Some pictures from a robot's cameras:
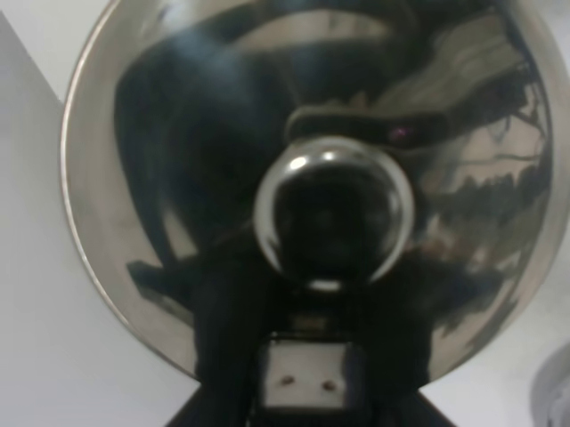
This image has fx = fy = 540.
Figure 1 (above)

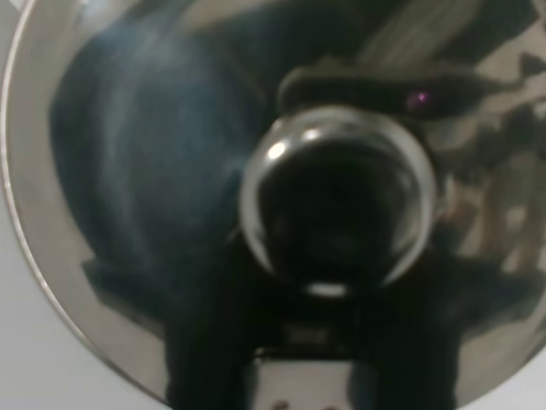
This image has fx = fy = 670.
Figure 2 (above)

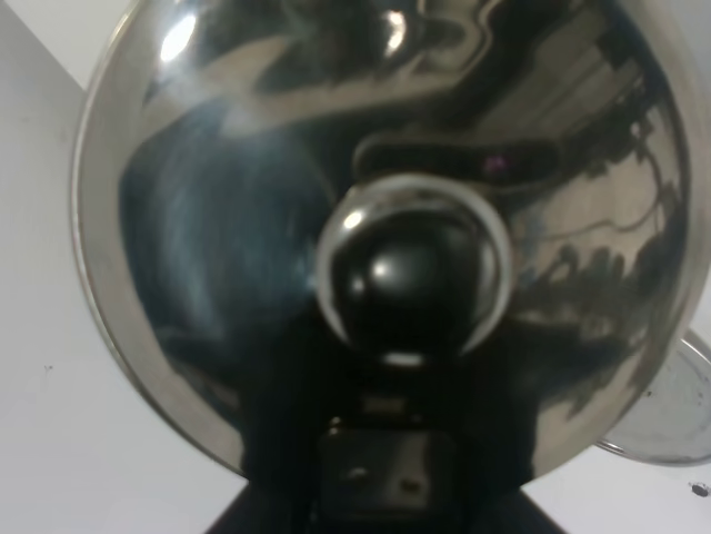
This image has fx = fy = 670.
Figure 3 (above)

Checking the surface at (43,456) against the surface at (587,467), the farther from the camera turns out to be the surface at (43,456).
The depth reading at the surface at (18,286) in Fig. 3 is 46.3 centimeters.
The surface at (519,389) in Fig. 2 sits 30.3 centimeters from the camera.
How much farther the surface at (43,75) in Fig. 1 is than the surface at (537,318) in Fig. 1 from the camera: 8.3 centimeters.
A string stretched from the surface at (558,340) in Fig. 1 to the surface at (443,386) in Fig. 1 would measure 6.7 centimeters.
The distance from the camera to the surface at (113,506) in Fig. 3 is 44.1 centimeters.
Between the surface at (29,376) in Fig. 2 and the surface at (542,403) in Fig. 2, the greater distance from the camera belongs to the surface at (29,376) in Fig. 2.
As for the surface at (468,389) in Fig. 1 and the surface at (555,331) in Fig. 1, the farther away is the surface at (468,389) in Fig. 1.
